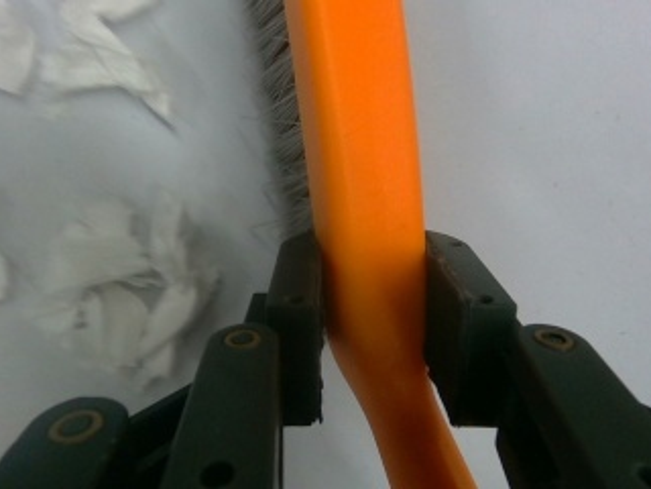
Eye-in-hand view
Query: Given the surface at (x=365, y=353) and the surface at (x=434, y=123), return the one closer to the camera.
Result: the surface at (x=365, y=353)
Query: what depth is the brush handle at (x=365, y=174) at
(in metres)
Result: about 0.089 m
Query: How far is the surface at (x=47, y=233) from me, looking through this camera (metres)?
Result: about 0.148 m
